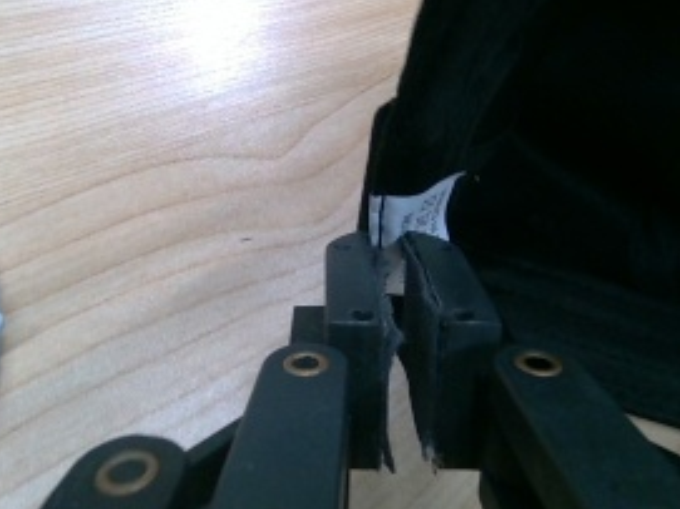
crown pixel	crown not found
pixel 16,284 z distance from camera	4.6 inches
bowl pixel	no bowl visible
